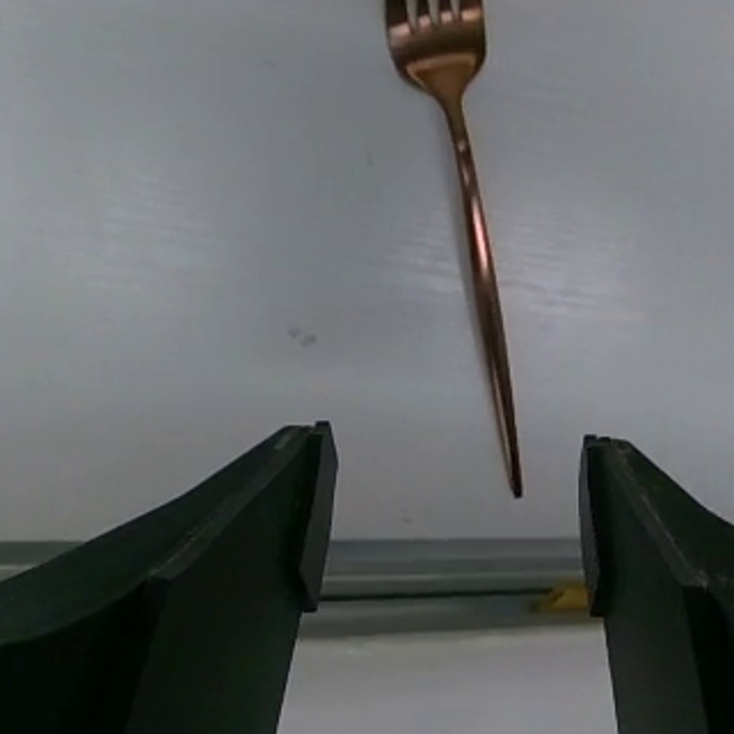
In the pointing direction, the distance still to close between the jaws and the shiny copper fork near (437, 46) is 132 millimetres.
